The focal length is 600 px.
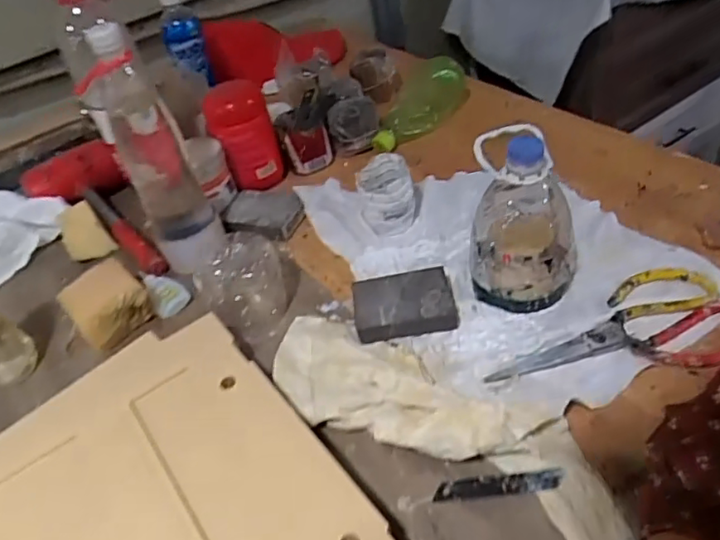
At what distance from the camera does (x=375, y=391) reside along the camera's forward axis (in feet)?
1.735

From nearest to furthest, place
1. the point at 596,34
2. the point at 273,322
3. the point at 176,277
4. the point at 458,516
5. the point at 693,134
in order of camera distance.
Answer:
the point at 458,516 < the point at 273,322 < the point at 176,277 < the point at 596,34 < the point at 693,134

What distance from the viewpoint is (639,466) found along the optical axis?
459 millimetres

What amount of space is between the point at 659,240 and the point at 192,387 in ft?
1.624

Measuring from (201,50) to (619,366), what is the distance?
2.490 feet

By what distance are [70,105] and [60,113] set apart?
3.2 cm

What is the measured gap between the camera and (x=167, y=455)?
1.612 feet

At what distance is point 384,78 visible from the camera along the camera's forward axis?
0.950 meters

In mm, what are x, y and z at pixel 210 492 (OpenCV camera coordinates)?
(-115, 171, 461)

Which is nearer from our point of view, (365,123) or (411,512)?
(411,512)

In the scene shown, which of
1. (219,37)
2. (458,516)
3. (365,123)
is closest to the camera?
(458,516)

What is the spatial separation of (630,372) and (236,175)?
0.541 m

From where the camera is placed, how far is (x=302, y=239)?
74.5cm

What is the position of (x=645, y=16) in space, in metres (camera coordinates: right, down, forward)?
(0.566, -0.503, 1.189)

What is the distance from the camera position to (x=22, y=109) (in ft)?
3.511

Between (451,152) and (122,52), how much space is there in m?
0.461

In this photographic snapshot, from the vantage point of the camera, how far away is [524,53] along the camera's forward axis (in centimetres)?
127.0

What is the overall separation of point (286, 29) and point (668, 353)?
0.991 m

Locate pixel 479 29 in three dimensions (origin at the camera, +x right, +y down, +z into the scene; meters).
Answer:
(0.261, -0.526, 1.312)

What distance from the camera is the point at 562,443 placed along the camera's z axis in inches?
18.59

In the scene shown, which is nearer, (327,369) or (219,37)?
(327,369)

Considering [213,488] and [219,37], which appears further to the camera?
[219,37]

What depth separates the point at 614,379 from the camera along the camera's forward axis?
0.527 meters
